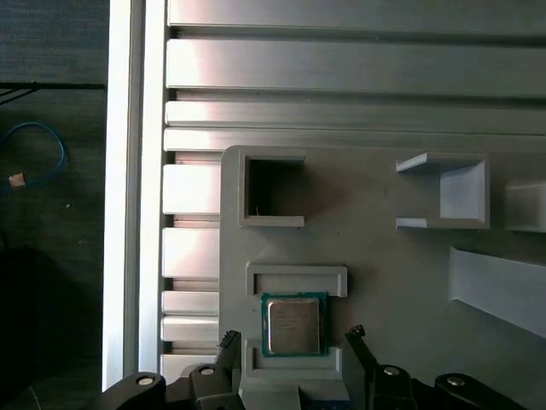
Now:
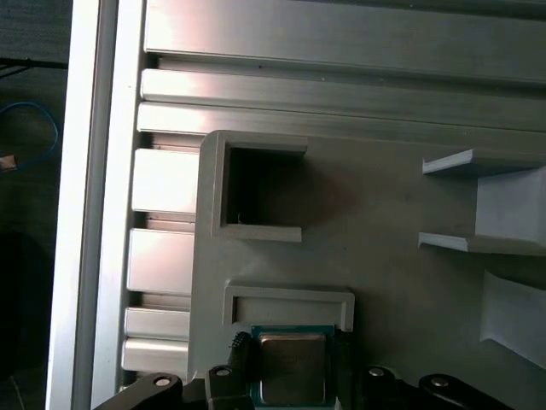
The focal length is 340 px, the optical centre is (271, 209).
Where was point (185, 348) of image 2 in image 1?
[212, 321]
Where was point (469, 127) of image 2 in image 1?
[429, 132]
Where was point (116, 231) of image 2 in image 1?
[151, 231]
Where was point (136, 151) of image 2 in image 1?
[164, 167]
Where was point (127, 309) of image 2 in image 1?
[163, 292]
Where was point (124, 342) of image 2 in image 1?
[162, 319]
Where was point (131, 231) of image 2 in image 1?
[164, 230]
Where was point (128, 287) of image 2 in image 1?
[163, 275]
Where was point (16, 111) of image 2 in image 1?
[23, 131]
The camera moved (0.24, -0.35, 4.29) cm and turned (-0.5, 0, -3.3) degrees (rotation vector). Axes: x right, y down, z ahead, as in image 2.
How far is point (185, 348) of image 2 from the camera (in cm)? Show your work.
Match in image 1: (212, 321)
Lens distortion: small
With the camera's turn undone = (212, 321) rotated by (0.5, 0, 3.3) degrees = (206, 314)
Disparity in y = 314 - 348 = -34 px
Pixels from centre = 314 - 209 = 105 px
Depth = (focal length * move down - pixels from centre * move ahead) / disparity = (340 * (-0.35) - 105 * 4.29) / (-34) = (-119 - 450.45) / (-34) = -569.45 / (-34) = 16.7 cm
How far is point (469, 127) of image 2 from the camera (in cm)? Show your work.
Match in image 1: (429, 132)
Lens distortion: small
With the camera's turn undone = (429, 132) rotated by (0.5, 0, 3.3) degrees = (434, 138)
Disparity in x = 434 - 469 = -35 px
Pixels from centre = 434 - 271 = 163 px
Depth = (focal length * move right - pixels from centre * move ahead) / disparity = (340 * 0.24 - 163 * 4.29) / (-35) = (81.6 - 699.27) / (-35) = -617.67 / (-35) = 17.6 cm
